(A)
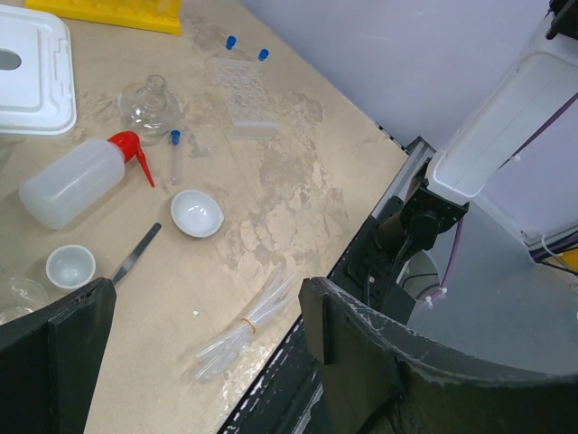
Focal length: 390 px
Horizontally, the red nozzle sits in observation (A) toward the left.
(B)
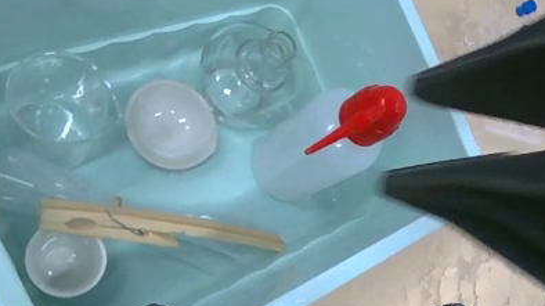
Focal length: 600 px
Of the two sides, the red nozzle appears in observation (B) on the right.
